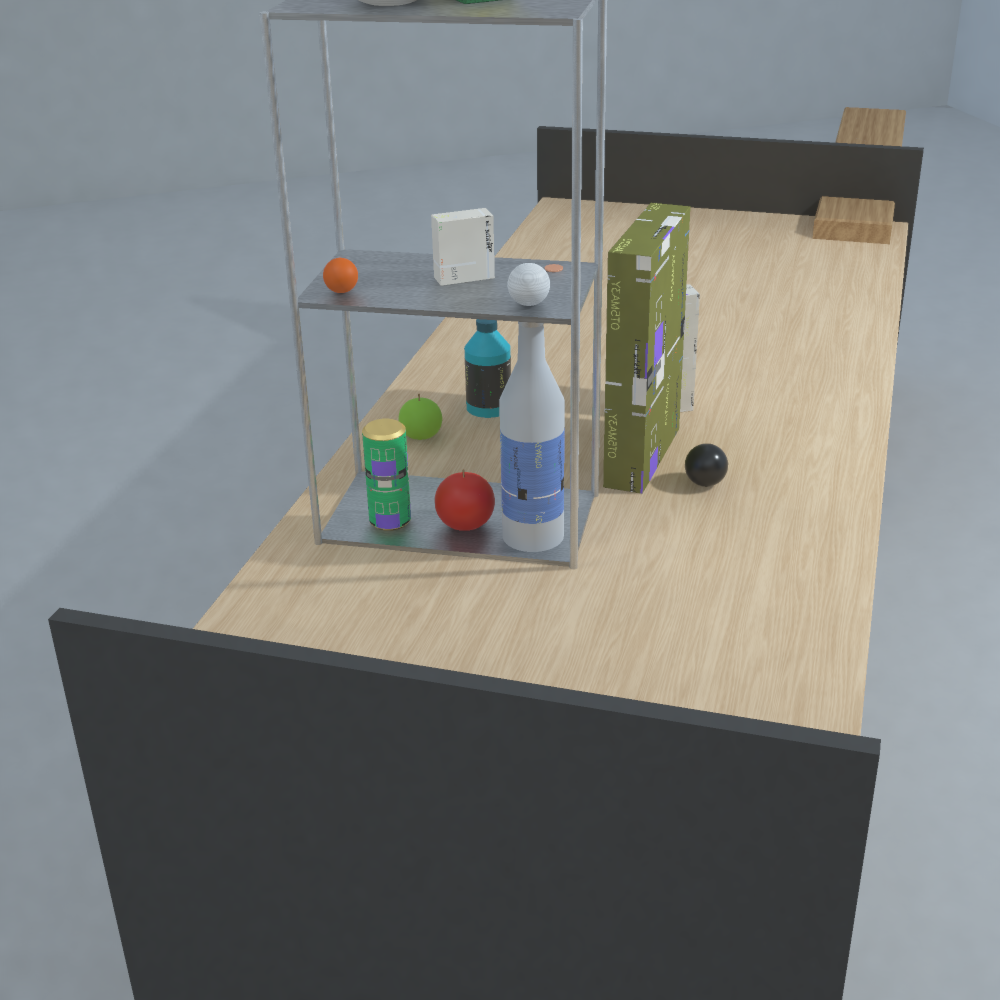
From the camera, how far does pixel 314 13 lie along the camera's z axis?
4.540 feet

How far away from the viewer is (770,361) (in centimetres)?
214.7

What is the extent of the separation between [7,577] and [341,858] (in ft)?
5.56

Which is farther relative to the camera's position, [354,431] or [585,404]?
[585,404]

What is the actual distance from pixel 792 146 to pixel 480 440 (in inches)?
44.31

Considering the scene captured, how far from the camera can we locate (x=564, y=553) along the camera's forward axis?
1668 mm

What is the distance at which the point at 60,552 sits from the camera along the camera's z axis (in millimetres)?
2878

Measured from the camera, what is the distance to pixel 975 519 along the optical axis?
291.7cm

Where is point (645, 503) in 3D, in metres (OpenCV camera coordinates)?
(0.188, 0.005, 1.780)

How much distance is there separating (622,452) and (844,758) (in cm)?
72.7

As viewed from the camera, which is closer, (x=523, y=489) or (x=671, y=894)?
(x=671, y=894)

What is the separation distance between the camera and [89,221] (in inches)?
185.79

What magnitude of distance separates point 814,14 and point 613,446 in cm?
422.0

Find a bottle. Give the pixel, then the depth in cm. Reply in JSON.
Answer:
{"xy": [486, 369], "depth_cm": 196.1}

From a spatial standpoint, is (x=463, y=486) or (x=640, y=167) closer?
(x=463, y=486)

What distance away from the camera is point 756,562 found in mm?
1654

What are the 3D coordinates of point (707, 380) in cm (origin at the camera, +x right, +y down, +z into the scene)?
(31.5, -18.2, 209.3)

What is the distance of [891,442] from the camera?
3221mm
